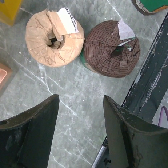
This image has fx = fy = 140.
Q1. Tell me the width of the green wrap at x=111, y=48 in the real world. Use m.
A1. ~0.116 m

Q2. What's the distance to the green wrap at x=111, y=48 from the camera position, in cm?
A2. ~28.0 cm

